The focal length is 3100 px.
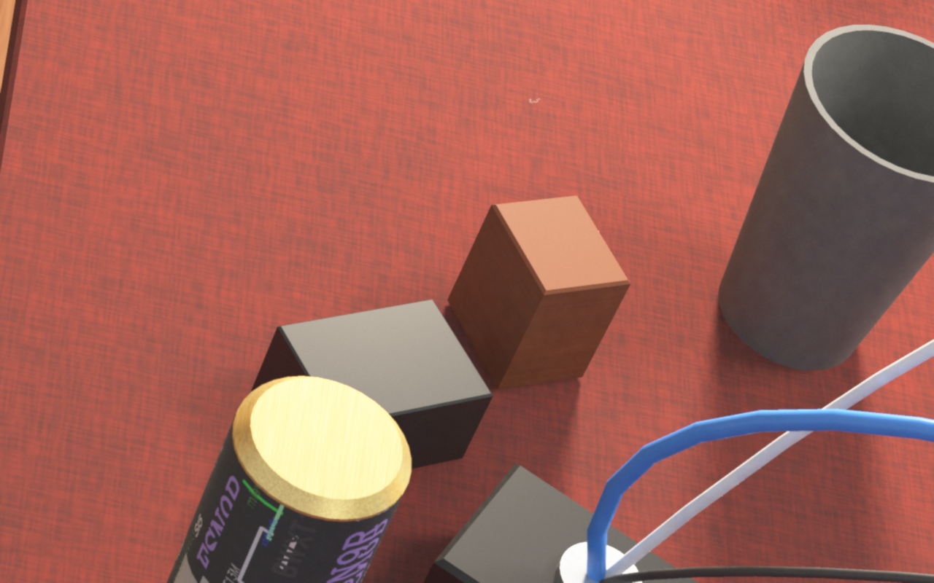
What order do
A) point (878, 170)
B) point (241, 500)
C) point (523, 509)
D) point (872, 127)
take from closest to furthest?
point (241, 500) < point (523, 509) < point (878, 170) < point (872, 127)

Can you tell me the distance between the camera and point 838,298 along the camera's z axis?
1.139 metres

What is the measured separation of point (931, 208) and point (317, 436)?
310mm

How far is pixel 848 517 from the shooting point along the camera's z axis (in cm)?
112.6

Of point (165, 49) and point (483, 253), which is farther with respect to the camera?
point (165, 49)

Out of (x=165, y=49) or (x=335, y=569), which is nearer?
(x=335, y=569)

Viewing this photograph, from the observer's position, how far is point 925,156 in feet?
3.814

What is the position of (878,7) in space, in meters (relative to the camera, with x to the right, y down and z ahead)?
(0.179, -0.124, 1.352)

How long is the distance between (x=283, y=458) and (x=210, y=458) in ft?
0.584

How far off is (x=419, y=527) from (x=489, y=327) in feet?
0.299

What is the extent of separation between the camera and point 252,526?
87.7 cm

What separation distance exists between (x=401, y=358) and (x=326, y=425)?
0.569 feet

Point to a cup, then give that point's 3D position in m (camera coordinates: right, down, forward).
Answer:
(838, 200), at (0.132, -0.032, 1.105)

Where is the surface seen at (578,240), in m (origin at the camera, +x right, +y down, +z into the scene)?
(0.039, -0.018, 1.102)

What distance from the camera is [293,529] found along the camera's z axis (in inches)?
34.30

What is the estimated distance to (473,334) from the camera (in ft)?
3.679

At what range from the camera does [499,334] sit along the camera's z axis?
3.629 ft

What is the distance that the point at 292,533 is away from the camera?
0.872 meters
